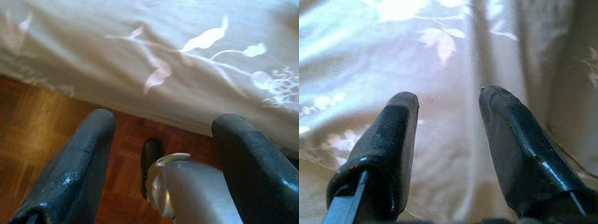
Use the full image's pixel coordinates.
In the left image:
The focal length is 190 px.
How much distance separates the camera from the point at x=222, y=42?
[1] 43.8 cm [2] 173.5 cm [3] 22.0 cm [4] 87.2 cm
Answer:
3
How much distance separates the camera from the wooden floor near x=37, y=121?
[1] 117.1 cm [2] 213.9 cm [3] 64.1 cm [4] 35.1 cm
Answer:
3
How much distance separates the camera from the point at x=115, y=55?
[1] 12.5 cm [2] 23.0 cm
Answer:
2
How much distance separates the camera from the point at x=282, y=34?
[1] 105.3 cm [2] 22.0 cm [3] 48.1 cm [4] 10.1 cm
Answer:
2
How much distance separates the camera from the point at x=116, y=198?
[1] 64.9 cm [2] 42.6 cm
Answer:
1
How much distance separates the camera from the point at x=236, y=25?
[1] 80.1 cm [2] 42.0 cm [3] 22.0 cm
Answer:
3
